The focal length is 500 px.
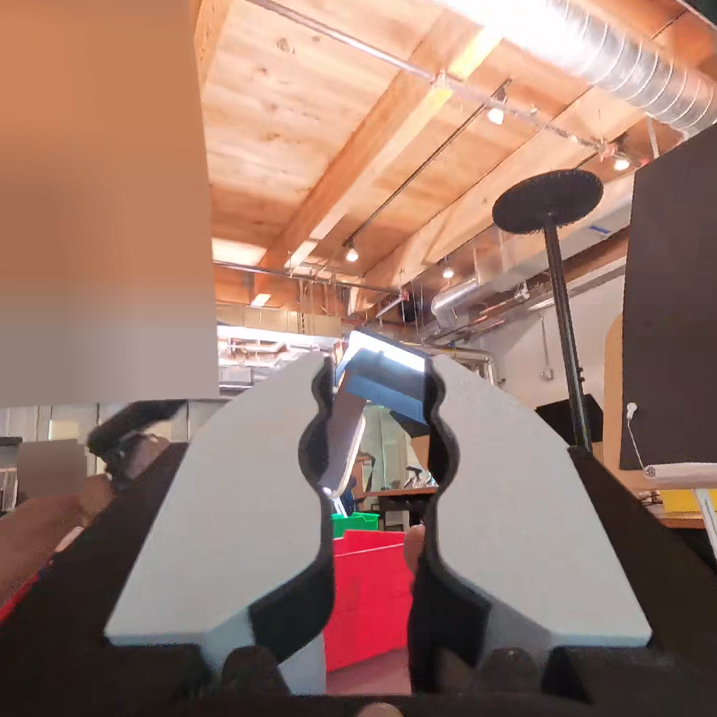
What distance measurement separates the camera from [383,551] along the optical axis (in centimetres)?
48.7

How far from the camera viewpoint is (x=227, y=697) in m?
0.05

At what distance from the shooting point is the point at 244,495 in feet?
0.27

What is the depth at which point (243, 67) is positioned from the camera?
10.645ft

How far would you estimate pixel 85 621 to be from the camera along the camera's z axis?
6.3 centimetres

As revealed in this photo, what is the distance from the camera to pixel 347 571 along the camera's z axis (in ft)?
1.50

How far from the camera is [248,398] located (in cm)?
10.7
